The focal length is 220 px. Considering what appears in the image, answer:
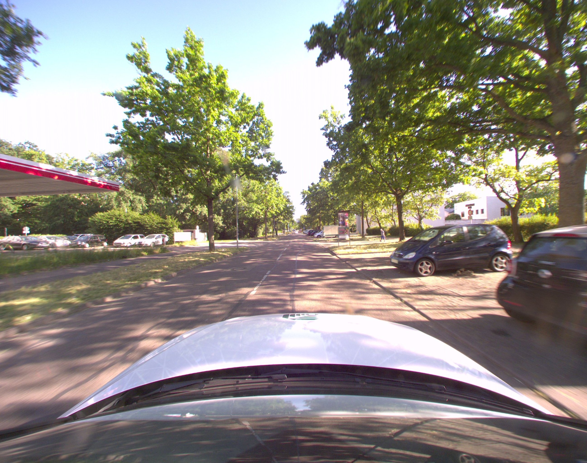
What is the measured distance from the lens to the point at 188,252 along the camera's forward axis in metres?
18.4

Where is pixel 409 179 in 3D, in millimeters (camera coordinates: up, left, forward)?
(3937, -8748, 17183)

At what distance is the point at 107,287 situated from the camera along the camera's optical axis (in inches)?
272

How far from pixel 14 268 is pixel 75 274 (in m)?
2.42

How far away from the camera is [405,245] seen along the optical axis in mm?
7916

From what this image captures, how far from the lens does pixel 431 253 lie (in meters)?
7.00

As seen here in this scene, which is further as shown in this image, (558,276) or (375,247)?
(375,247)

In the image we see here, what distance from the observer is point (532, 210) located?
54.6ft

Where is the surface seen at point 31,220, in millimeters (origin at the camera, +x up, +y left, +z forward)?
(2405, 64842, 53520)

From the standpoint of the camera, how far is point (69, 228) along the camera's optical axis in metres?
44.6

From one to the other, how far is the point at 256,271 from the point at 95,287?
4995 millimetres

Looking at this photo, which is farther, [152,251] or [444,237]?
[152,251]

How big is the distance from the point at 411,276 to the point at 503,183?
49.8 feet

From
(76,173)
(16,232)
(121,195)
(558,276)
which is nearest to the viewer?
(558,276)

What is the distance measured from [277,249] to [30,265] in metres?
14.0

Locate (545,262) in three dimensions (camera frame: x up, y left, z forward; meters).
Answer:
(-0.41, -3.26, 2.89)

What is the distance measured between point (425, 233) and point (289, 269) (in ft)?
17.2

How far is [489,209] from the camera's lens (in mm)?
57090

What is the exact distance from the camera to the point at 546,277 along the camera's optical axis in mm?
2860

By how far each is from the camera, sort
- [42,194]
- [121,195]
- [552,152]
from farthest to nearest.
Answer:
1. [121,195]
2. [42,194]
3. [552,152]

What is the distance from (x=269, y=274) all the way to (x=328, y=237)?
98.1 ft

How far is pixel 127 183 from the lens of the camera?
141 ft

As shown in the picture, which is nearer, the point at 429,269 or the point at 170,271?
the point at 429,269
